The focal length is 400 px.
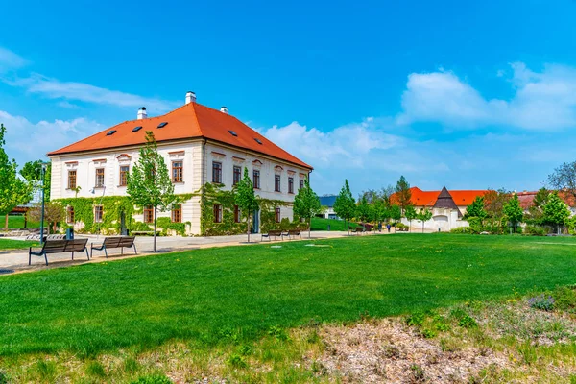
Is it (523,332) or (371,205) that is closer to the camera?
(523,332)

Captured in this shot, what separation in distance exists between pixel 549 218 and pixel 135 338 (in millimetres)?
52180

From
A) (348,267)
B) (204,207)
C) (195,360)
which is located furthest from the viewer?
(204,207)

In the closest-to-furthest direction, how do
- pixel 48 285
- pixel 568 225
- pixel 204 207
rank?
pixel 48 285, pixel 204 207, pixel 568 225

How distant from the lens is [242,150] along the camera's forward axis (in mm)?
35688

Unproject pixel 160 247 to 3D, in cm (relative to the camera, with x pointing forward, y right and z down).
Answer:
(2112, -666, 289)

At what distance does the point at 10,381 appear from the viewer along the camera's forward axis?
413 cm

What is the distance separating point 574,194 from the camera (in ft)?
200

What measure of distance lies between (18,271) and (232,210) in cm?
2247

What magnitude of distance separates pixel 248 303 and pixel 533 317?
4.86 meters

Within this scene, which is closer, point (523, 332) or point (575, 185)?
point (523, 332)

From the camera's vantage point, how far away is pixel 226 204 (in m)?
33.8

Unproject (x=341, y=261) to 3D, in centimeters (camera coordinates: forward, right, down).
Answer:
(1373, 181, 237)

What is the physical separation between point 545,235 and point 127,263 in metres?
43.9

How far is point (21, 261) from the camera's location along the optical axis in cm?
1445

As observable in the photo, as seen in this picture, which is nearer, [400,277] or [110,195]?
[400,277]

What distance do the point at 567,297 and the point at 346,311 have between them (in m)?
4.50

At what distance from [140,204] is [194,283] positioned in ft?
36.5

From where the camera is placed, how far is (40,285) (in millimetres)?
9305

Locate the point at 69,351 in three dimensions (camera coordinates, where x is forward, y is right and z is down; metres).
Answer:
(4.95, -2.68, 1.96)

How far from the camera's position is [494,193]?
68.6m

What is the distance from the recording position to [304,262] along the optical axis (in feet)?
43.8

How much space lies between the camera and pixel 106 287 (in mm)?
9055
